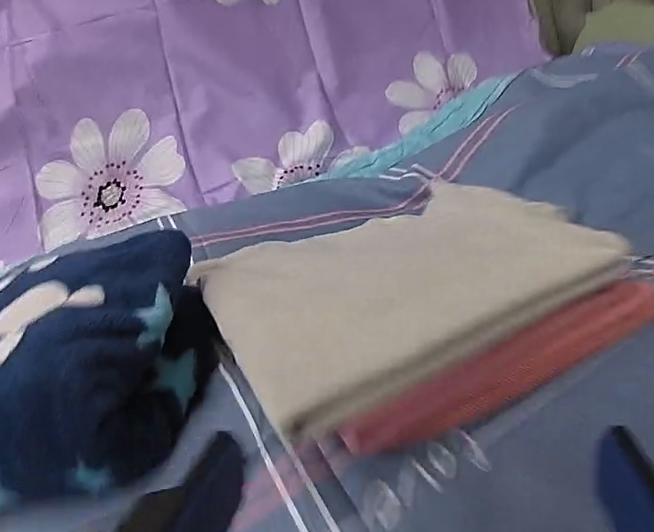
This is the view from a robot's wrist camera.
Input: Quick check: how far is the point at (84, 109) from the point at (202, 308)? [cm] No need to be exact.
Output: 59
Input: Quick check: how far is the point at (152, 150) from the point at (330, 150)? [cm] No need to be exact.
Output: 28
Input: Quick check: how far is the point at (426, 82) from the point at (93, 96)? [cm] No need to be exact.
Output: 58
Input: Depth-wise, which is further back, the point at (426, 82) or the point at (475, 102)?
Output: point at (426, 82)
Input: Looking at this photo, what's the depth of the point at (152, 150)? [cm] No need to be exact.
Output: 80
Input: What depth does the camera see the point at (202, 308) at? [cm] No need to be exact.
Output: 35
